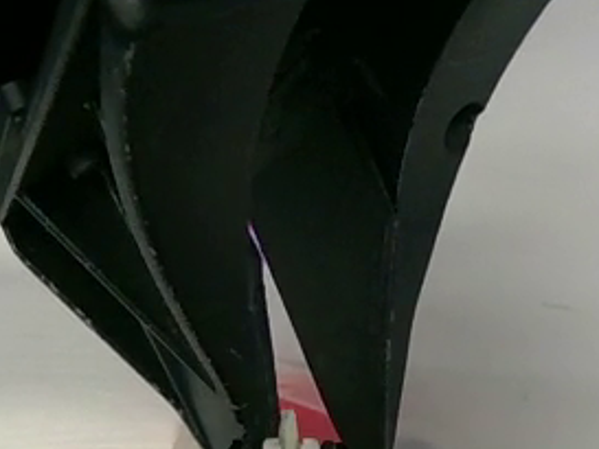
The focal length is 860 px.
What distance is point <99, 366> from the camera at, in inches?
15.6 in
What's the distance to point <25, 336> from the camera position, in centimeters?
40.0 cm
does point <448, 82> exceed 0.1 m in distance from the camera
Yep
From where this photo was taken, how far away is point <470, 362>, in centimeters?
39.9 cm
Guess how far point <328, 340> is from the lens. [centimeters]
17.5 cm
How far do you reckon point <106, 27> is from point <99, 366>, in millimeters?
325 mm
